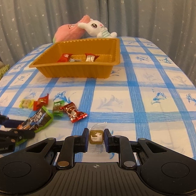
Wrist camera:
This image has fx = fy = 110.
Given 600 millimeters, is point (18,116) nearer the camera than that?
Yes.

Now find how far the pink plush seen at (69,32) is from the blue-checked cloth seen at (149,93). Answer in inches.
19.5

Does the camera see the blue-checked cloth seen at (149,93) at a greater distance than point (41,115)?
Yes.

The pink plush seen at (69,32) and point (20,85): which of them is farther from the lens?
pink plush seen at (69,32)

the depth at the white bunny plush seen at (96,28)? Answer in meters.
0.471

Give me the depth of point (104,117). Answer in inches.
8.7

